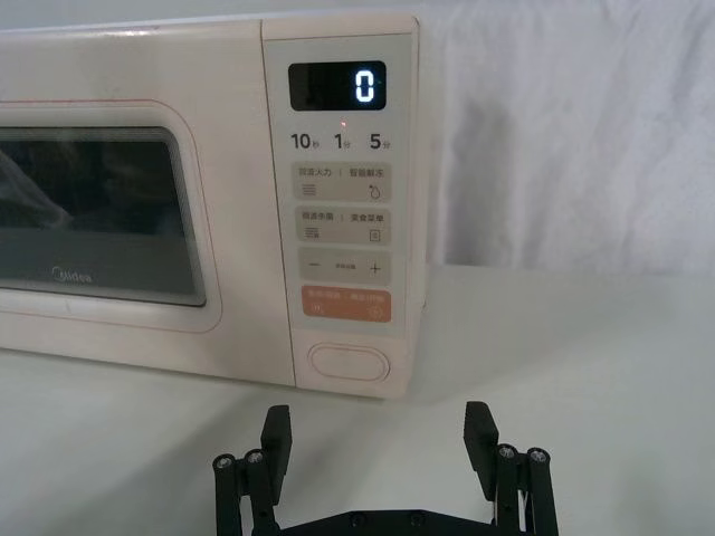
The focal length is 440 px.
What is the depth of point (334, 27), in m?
0.22
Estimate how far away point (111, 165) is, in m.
0.29
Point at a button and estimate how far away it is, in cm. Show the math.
Location: (350, 362)
Edge pixels: (307, 358), (389, 366)
Apparent size = sqrt((389 - 307)**2 + (366 - 358)**2) = 82 px
Real size ~ 5.8 cm
Distance = focal length * real size / apparent size = 440 * 5.8 / 82 = 31.1 cm
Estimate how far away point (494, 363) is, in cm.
37.1
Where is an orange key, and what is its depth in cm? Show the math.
Location: (345, 305)
Edge pixels: (302, 299), (391, 307)
Apparent size = sqrt((391 - 302)**2 + (307 - 299)**2) = 89 px
Real size ~ 5.9 cm
Distance = focal length * real size / apparent size = 440 * 5.9 / 89 = 29.2 cm
